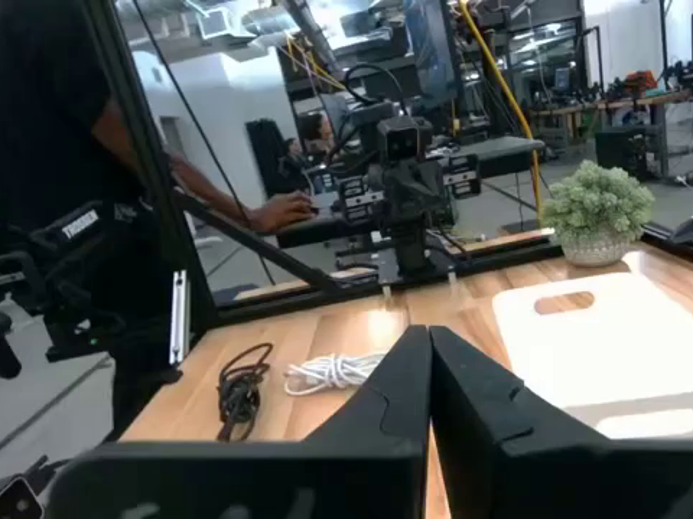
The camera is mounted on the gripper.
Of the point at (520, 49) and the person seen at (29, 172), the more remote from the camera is the point at (520, 49).
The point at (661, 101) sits 4.63 meters from the camera.
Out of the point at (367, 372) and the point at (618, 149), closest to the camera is the point at (367, 372).
